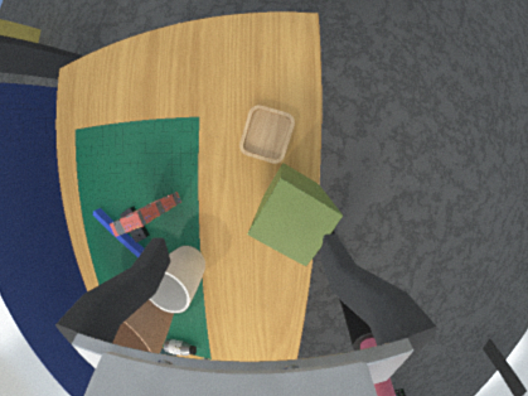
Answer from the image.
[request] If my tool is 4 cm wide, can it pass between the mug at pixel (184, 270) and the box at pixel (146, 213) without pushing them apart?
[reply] Yes
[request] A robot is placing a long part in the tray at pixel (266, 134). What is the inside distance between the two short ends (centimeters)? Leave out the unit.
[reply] 8
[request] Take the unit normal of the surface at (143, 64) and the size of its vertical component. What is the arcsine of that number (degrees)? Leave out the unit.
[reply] 90
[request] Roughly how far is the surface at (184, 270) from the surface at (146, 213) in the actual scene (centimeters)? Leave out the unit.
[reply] 13
